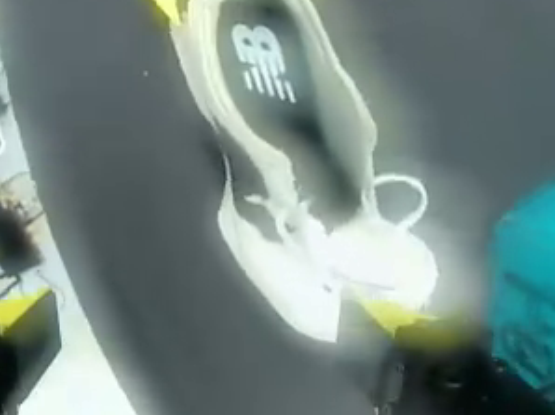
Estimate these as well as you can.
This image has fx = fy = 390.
More than 60 centimetres between the camera and the dark insole at (276, 69)? Answer yes or no.
No
Please compare the spot at pixel (414, 175) and the spot at pixel (27, 218) and say which is nearer to the camera.
The spot at pixel (414, 175)
how much deeper in the frame is the spot at pixel (487, 285) than the spot at pixel (190, 261)
Roughly is fine. Spell it out.
Nine centimetres
